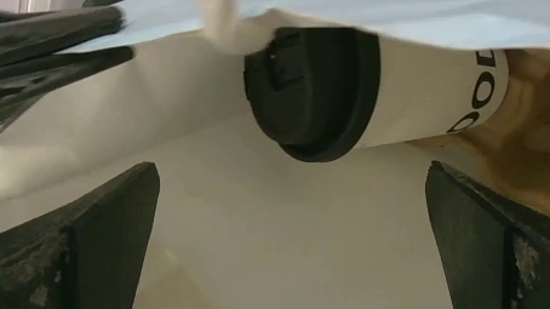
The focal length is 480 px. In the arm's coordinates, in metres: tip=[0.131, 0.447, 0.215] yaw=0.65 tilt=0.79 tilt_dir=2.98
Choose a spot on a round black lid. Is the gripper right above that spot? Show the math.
Round black lid: at (313, 81)
Going straight down, the gripper lands at: (372, 120)
Error right in the image: about -0.021 m
Error up in the image: about 0.016 m
Image right, in the arm's axes = (cos(yaw), sin(yaw)) = (cos(0.65), sin(0.65)) = (0.796, 0.605)
Image up, in the arm's axes = (-sin(yaw), cos(yaw)) = (-0.605, 0.796)
Move = error right * image right + error up * image up = -0.021 * (0.796, 0.605) + 0.016 * (-0.605, 0.796) = (-0.026, 0.000) m
Goal = tip + move = (0.131, 0.447) + (-0.026, 0.000) = (0.105, 0.447) m
Length of the move = sqrt((-0.026)^2 + 0.000^2) = 0.026 m
Lined up (within 0.02 m)? 0.026 >= 0.02, so no
